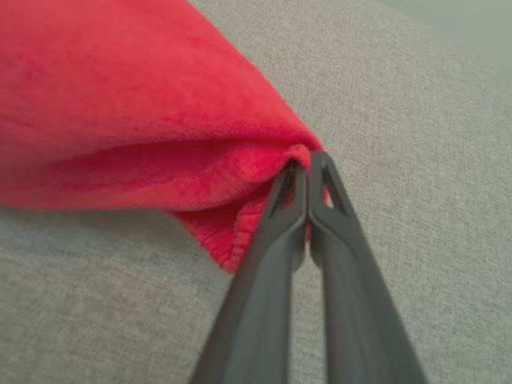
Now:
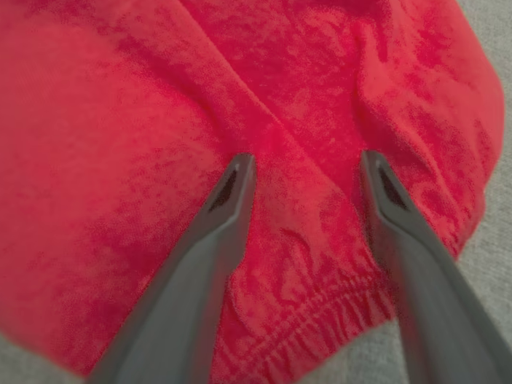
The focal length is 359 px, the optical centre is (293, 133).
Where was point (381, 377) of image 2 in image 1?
[9, 373]
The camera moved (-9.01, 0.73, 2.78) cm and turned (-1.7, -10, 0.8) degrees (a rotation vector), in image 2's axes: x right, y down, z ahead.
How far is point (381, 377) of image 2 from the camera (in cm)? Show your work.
Match in image 1: (9, 373)
Lens distortion: too large to triangulate
Depth: about 9.4 cm
